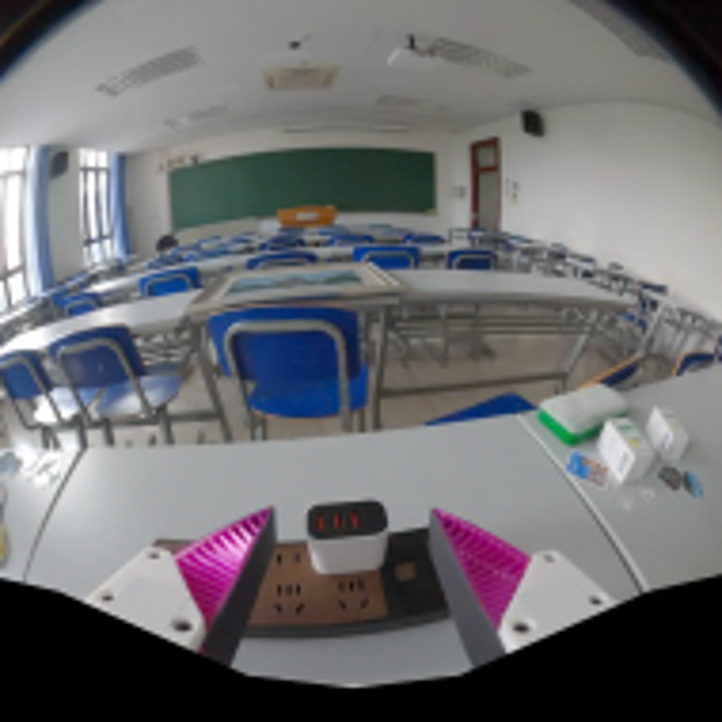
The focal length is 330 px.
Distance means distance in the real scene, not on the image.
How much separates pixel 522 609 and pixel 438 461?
28.3 centimetres

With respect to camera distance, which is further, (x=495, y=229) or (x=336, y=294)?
(x=495, y=229)

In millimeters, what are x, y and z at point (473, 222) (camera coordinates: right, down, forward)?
(2305, -2895, 6181)

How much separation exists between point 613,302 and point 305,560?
1.539 metres

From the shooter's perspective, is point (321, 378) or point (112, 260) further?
point (112, 260)

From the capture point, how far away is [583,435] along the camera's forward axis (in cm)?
34.3

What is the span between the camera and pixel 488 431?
387mm

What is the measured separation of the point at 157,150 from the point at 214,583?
25.698 ft

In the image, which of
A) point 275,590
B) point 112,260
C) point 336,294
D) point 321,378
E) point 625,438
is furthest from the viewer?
point 112,260

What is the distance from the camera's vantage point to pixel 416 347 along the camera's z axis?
250.8cm

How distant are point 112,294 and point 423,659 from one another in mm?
2223

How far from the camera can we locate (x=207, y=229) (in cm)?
590.3

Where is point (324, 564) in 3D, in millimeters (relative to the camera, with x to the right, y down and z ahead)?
(-23, 128, 182)

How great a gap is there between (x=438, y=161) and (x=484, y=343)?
5.671 metres

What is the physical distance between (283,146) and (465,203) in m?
3.963

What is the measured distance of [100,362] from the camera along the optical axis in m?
0.788

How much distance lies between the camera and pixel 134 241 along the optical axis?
218.15 inches

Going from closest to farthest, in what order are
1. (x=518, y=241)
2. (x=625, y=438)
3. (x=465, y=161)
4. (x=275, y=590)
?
1. (x=275, y=590)
2. (x=625, y=438)
3. (x=518, y=241)
4. (x=465, y=161)

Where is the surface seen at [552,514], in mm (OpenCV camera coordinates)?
(190, 146, 259)

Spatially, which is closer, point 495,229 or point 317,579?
point 317,579

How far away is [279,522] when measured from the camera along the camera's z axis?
26.7 cm

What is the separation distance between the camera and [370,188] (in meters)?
6.249

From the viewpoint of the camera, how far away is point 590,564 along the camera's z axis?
0.197 m
